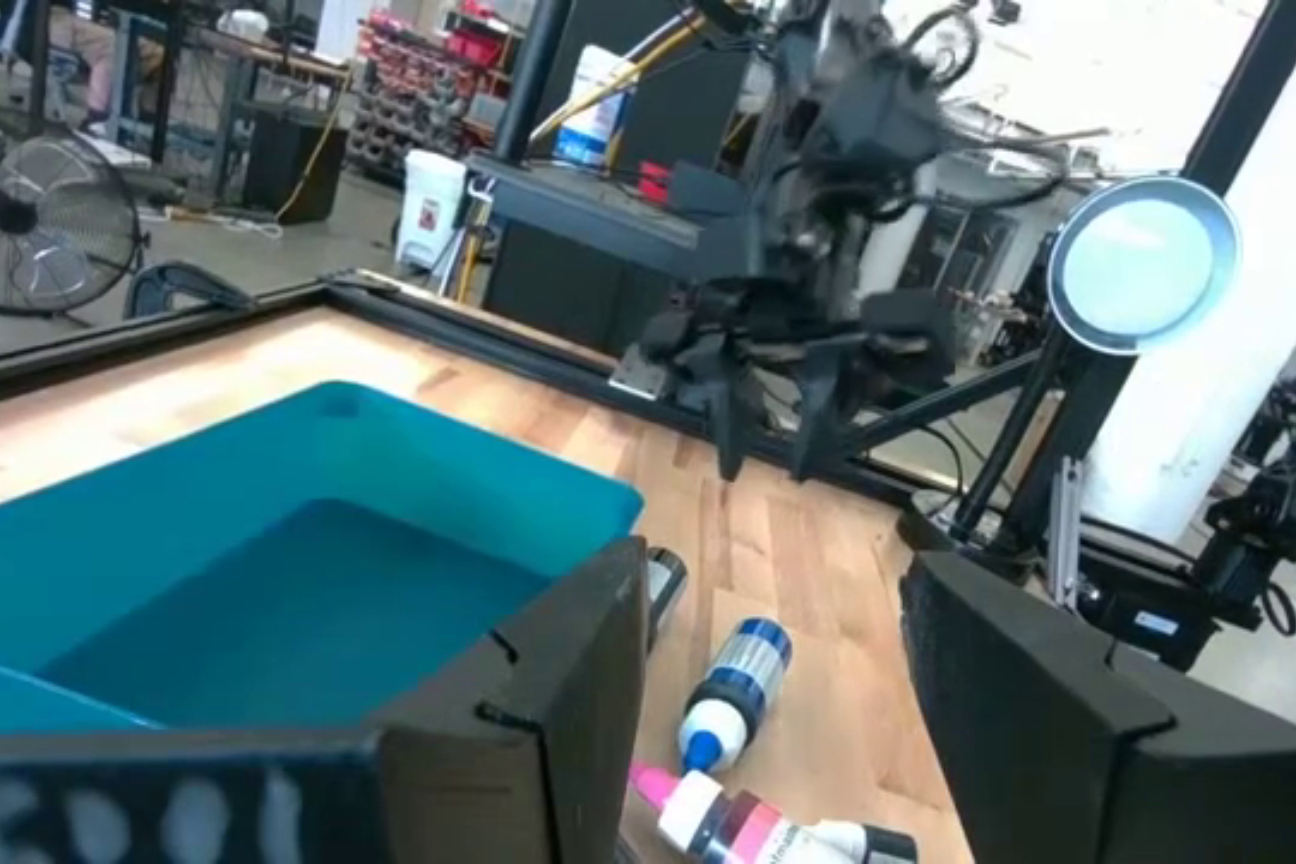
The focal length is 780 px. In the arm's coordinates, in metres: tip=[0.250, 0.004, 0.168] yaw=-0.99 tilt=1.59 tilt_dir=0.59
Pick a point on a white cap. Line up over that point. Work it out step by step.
White cap: at (697, 790)
Spot straight below the gripper: below the picture
Gap right in the picture ≈ 0.040 m
Gap up in the picture ≈ 0.138 m
Picture right, in the arm's axes = (cos(yaw), sin(yaw)) = (cos(-0.99), sin(-0.99)) = (0.549, -0.836)
Picture up, in the arm's axes = (-sin(yaw), cos(yaw)) = (0.836, 0.549)
Move = gap right × picture right + gap up × picture up = 0.040 × (0.549, -0.836) + 0.138 × (0.836, 0.549) = (0.137, 0.042) m
Goal = tip + move = (0.250, 0.004) + (0.137, 0.042) = (0.387, 0.046) m
Length of the move = √(0.137² + 0.042²) = 0.143 m
Lined up to begin with (within 0.02 m)? 0.143 ≥ 0.02, so no
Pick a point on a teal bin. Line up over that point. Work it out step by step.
Teal bin: at (243, 579)
Spot straight below the gripper: below the picture
Gap right in the picture ≈ -0.176 m
Gap up in the picture ≈ 0.222 m
Picture right, in the arm's axes = (cos(yaw), sin(yaw)) = (cos(-0.99), sin(-0.99)) = (0.549, -0.836)
Picture up, in the arm's axes = (-sin(yaw), cos(yaw)) = (0.836, 0.549)
Move = gap right × picture right + gap up × picture up = -0.176 × (0.549, -0.836) + 0.222 × (0.836, 0.549) = (0.089, 0.269) m
Goal = tip + move = (0.250, 0.004) + (0.089, 0.269) = (0.339, 0.273) m
Length of the move = √(0.089² + 0.269²) = 0.283 m
Lined up to begin with (within 0.02 m)? 0.283 ≥ 0.02, so no
